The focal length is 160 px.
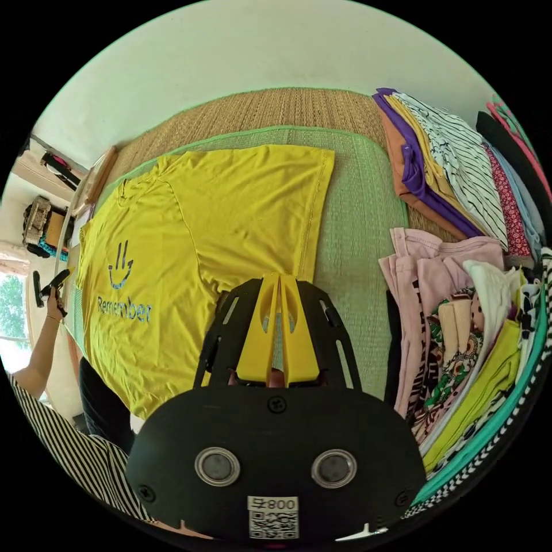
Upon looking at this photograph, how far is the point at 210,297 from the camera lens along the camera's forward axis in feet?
0.799

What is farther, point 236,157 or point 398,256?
point 236,157

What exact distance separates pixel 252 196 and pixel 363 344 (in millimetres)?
305

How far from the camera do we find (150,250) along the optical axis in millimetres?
296

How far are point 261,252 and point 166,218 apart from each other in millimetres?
249

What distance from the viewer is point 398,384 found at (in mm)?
181

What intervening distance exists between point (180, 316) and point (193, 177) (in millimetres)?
300

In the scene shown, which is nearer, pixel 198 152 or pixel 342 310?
pixel 342 310

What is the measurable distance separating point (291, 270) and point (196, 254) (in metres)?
0.172

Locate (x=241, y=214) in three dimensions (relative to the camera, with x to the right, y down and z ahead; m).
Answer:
(-0.063, -0.114, 0.263)

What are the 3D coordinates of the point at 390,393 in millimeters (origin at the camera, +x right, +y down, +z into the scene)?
(186, 186, 186)

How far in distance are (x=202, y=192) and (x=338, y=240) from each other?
28.3 cm

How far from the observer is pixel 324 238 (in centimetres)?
24.1

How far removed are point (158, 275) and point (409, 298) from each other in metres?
0.446

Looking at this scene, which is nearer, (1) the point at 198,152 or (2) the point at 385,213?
(2) the point at 385,213

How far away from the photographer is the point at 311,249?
23.9 centimetres

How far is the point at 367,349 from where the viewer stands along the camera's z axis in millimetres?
211

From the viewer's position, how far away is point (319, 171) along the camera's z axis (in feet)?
0.817

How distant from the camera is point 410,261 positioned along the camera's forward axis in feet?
0.608

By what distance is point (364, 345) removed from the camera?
21.3 centimetres

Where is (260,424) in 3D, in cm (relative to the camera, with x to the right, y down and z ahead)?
(-0.6, 4.5, 3.8)
